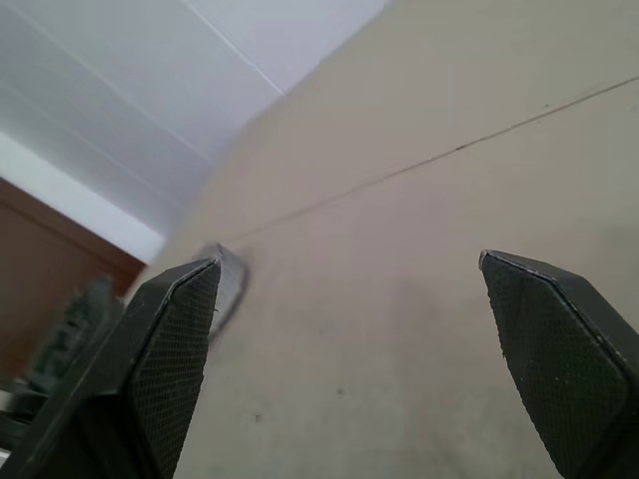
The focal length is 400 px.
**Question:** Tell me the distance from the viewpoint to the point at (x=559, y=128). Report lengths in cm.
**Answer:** roughly 16.7 centimeters

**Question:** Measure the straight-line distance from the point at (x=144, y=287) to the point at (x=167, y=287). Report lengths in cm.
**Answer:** roughly 0.5 centimeters

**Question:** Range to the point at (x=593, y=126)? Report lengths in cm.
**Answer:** roughly 15.3 centimeters

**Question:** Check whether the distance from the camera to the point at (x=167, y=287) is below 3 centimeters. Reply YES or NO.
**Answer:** NO

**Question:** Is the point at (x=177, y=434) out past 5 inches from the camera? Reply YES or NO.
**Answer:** NO

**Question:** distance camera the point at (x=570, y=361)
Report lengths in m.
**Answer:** roughly 0.066 meters

